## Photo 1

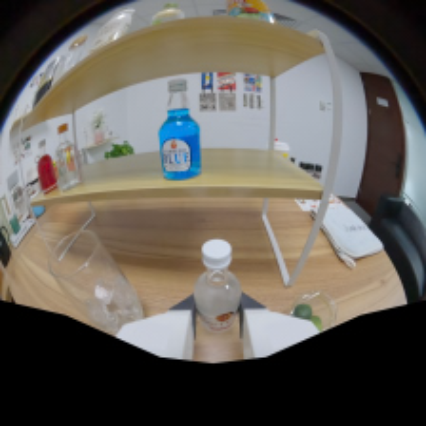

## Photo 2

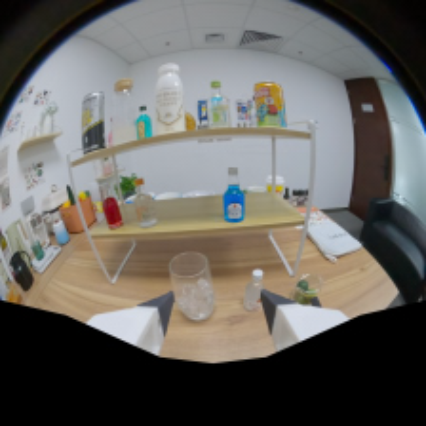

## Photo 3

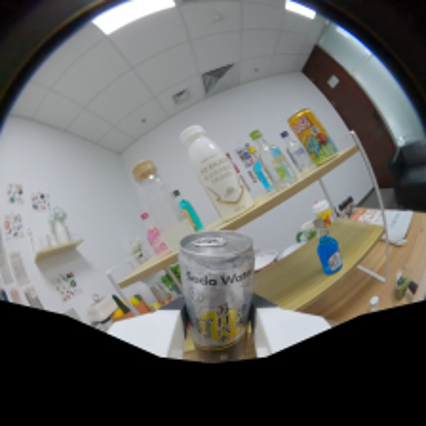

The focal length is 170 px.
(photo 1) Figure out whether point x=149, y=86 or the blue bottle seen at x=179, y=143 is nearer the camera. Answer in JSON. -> {"result": "blue bottle seen at x=179, y=143"}
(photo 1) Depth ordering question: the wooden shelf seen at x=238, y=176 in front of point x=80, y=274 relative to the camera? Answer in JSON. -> {"result": false}
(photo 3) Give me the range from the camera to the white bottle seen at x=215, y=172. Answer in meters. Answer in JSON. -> {"result_m": 0.213}
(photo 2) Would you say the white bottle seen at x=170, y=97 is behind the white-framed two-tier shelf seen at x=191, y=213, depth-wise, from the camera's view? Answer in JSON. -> {"result": false}
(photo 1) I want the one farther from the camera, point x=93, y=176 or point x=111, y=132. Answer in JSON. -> {"result": "point x=111, y=132"}
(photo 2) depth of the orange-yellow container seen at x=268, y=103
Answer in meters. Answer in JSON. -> {"result_m": 0.223}
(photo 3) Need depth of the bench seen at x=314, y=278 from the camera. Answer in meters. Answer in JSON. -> {"result_m": 0.238}
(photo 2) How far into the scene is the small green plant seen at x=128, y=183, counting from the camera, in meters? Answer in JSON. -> {"result_m": 1.381}
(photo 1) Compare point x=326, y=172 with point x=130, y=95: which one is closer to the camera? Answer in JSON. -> {"result": "point x=130, y=95"}
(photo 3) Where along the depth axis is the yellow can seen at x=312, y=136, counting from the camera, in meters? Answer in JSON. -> {"result_m": 0.203}
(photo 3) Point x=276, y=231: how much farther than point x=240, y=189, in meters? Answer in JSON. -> {"result_m": 1.796}
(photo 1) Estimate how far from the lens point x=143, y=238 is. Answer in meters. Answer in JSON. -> {"result_m": 0.323}
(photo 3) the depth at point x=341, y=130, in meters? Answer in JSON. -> {"result_m": 1.840}
